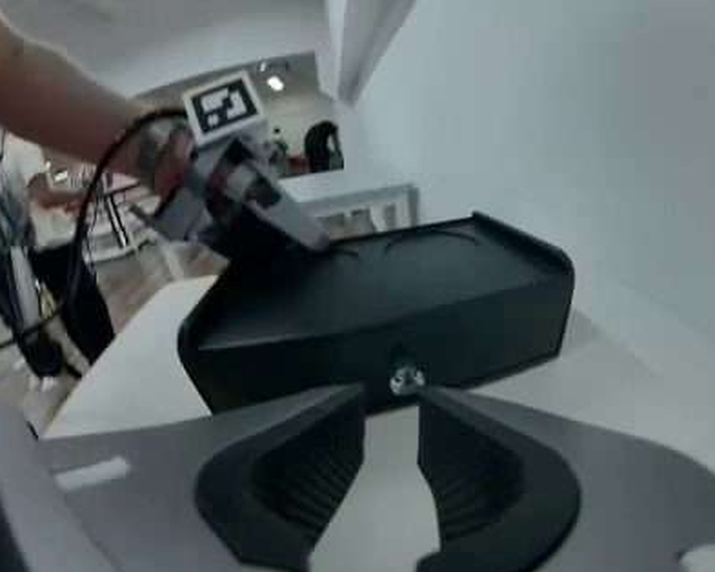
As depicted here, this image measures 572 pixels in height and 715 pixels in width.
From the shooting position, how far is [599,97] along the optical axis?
175 millimetres

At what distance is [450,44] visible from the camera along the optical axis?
0.415 m

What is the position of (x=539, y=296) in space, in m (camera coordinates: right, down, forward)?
(0.111, 0.008, 0.148)

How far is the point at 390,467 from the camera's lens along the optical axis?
0.143 metres

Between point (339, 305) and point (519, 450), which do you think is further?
point (339, 305)

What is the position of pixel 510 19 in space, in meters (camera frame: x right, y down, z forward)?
(0.203, -0.365, 0.237)

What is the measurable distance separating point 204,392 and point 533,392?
0.216 meters

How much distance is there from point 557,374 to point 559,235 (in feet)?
0.762

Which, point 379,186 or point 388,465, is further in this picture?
point 379,186

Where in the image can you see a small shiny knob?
(401, 379)

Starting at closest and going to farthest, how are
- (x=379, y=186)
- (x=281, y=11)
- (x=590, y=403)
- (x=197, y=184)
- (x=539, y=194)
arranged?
(x=590, y=403), (x=197, y=184), (x=539, y=194), (x=379, y=186), (x=281, y=11)

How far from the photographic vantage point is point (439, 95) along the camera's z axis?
1.793ft

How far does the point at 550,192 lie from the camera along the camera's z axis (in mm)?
303

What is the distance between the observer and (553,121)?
0.251m

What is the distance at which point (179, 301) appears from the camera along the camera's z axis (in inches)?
16.12

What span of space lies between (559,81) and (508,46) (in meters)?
0.118

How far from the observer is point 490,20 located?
0.276 metres

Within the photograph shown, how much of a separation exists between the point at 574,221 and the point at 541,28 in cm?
24.9
